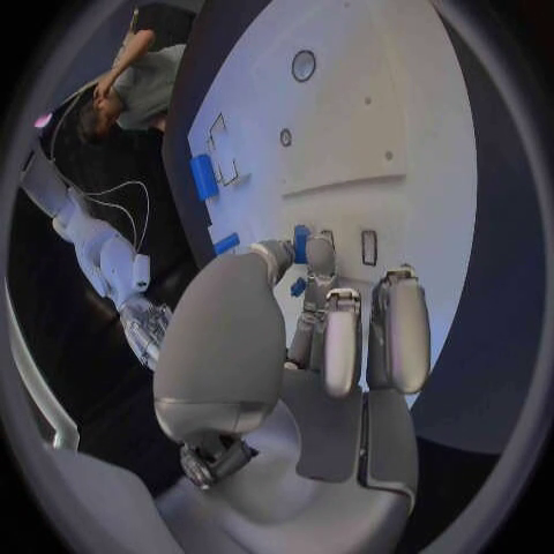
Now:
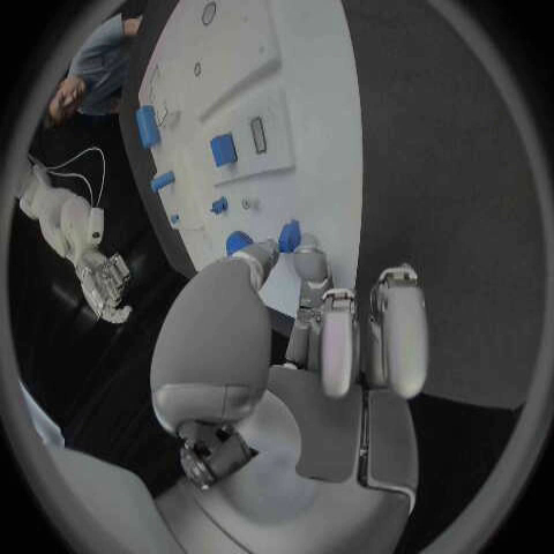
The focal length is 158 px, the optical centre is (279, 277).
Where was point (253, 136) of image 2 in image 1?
[361, 246]
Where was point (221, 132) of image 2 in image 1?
[316, 223]
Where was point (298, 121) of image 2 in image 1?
[412, 246]
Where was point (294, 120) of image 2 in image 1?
[409, 243]
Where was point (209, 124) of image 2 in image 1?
[297, 205]
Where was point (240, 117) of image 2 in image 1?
[348, 219]
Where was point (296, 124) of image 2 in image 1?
[409, 247]
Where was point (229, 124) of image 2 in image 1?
[330, 220]
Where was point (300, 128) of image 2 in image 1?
[413, 253]
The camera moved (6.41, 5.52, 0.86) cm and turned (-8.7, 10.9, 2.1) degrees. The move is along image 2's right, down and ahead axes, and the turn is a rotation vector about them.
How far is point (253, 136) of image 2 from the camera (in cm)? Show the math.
Match in image 1: (361, 246)
Lens distortion: too large to triangulate
Estimated depth ≈ 11.2 cm
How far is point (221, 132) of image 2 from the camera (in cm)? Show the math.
Match in image 1: (316, 223)
Lens distortion: too large to triangulate
Estimated depth ≈ 12.6 cm
